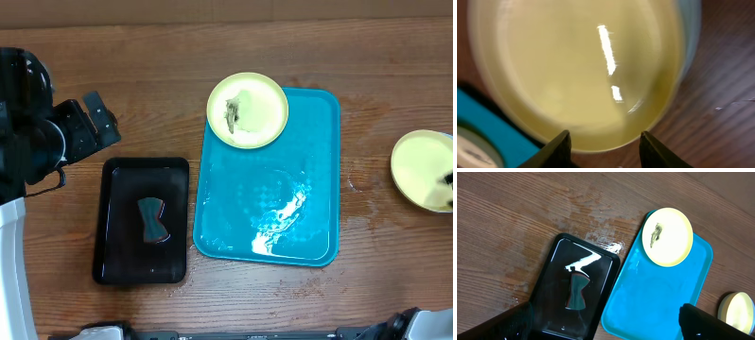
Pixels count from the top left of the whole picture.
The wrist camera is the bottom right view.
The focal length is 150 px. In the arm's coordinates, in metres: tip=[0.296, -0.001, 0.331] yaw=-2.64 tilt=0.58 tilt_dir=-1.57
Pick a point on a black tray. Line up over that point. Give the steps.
Black tray: at (599, 277)
Where the gripper would land: (568, 273)
Gap right in the picture ≈ 0.087 m
Gap up in the picture ≈ -0.010 m
Picture right, in the arm's axes = (cos(yaw), sin(yaw)) = (cos(-2.64), sin(-2.64)) = (-0.877, -0.481)
Picture up, in the arm's axes = (-sin(yaw), cos(yaw)) = (0.481, -0.877)
Move = gap right × picture right + gap up × picture up = 0.087 × (-0.877, -0.481) + (-0.010) × (0.481, -0.877) = (-0.081, -0.033) m
New position = tip + move = (0.296, -0.001) + (-0.081, -0.033) = (0.215, -0.034) m
Distance to move = √((-0.081)² + (-0.033)²) = 0.087 m
Lined up already (within 0.02 m)? 0.087 ≥ 0.02, so no
